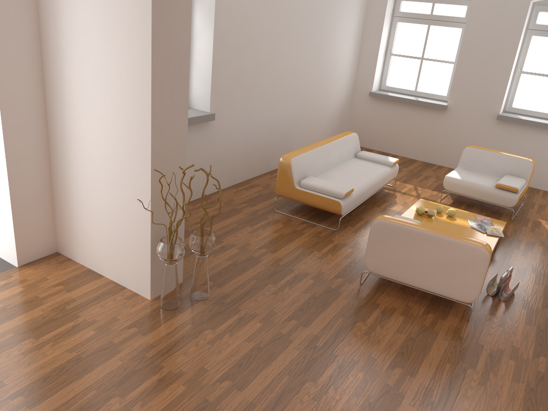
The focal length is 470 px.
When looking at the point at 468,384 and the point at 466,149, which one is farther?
the point at 466,149

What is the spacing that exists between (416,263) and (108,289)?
7.89 ft

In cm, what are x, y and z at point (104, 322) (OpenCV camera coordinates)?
(-117, 80, 327)

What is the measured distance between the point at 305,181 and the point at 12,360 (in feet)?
10.7

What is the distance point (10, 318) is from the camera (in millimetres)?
3208

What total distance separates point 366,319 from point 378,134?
5.43 meters

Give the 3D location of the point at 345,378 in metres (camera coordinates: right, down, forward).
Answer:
(0.45, 1.09, 2.99)

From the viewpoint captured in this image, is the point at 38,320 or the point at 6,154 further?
the point at 6,154

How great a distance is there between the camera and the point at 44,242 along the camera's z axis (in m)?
3.95

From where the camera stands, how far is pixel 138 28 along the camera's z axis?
2905 millimetres

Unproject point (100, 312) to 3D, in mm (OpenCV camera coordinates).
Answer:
(-1228, 757, 3366)

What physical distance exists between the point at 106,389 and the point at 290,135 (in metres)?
4.92

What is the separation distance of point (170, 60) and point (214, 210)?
2.43m

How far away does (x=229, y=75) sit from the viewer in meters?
5.40

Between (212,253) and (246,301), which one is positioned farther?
(212,253)

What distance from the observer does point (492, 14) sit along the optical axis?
7032mm

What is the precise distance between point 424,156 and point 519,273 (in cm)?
384

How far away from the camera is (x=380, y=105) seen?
8.31m

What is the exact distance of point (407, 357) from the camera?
10.6 ft

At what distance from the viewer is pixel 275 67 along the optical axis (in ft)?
20.2

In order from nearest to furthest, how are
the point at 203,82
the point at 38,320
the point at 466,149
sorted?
the point at 38,320
the point at 203,82
the point at 466,149

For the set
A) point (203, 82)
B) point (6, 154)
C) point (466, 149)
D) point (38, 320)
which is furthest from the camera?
point (466, 149)

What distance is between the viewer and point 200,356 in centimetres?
304
